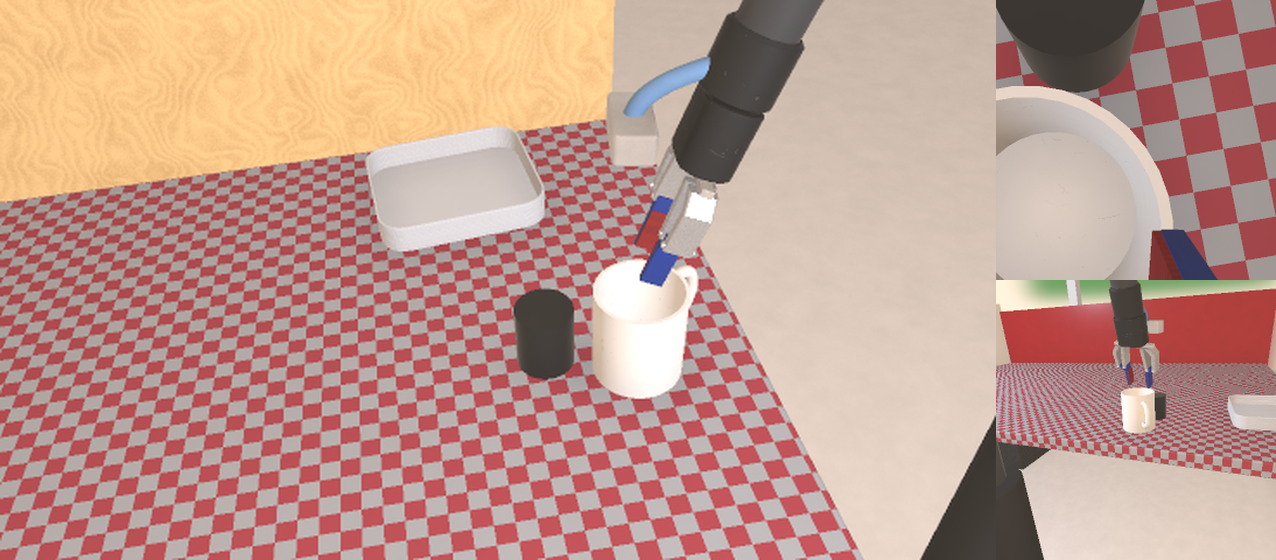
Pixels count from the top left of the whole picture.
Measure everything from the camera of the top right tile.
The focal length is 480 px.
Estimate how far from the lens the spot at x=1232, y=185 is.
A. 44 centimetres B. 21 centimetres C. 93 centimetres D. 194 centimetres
B
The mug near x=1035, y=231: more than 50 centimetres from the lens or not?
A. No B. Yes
A
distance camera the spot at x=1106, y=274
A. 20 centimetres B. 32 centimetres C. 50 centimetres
A
